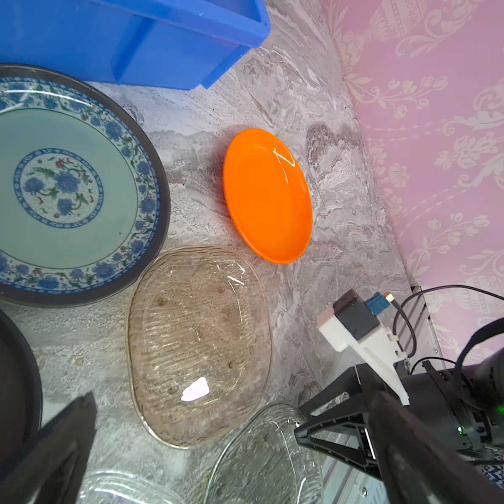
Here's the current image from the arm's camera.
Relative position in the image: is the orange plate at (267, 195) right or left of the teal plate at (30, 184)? right
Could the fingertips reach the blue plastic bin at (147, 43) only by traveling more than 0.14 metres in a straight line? yes
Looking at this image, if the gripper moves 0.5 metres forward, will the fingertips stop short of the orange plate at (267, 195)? no
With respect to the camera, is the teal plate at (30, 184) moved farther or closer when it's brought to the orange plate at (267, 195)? farther
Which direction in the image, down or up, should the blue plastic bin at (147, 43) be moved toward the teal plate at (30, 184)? down
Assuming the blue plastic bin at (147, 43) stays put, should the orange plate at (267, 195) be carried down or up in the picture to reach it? up
